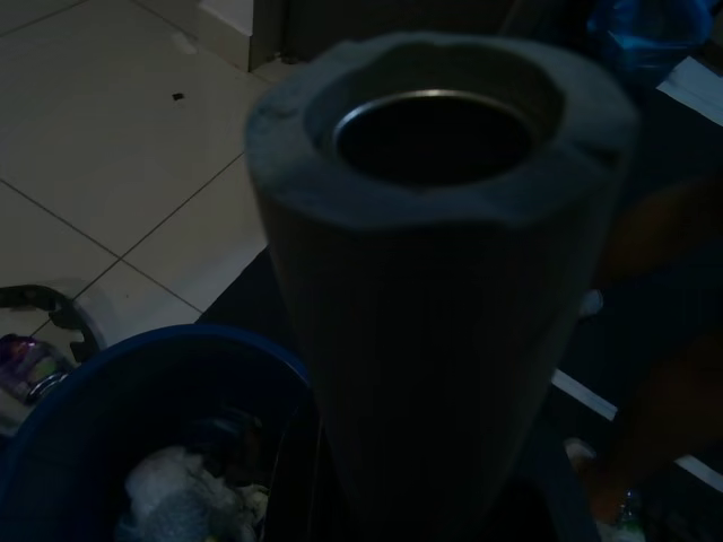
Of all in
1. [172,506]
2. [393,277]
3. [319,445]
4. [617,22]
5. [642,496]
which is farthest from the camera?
[617,22]

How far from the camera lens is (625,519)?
0.767 metres

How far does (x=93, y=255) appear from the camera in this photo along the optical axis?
2.598 feet

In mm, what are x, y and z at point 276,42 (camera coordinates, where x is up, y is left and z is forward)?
(560, 207, 1106)

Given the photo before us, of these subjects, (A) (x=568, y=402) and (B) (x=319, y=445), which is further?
(A) (x=568, y=402)

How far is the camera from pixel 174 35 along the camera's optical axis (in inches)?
43.00

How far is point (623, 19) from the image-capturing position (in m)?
1.347

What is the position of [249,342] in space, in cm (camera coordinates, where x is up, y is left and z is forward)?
(-7.1, 11.3, 46.2)

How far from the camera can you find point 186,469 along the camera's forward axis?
58.5cm

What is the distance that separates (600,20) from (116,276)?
59.47 inches

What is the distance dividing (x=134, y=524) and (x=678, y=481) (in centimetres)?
90.0

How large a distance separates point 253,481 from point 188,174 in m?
0.594

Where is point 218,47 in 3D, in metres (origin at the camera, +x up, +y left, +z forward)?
(0.533, 0.339, 1.080)

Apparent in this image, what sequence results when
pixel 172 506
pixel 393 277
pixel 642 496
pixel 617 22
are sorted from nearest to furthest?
1. pixel 393 277
2. pixel 172 506
3. pixel 642 496
4. pixel 617 22

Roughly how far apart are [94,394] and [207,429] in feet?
0.839

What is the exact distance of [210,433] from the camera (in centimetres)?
66.4

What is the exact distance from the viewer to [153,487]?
22.30 inches

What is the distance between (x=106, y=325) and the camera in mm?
740

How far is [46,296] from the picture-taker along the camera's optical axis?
0.726m

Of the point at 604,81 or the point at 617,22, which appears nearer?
the point at 604,81

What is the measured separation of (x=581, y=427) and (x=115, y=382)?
76.6 centimetres

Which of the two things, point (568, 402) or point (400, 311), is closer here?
point (400, 311)

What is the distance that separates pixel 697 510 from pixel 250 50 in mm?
1282
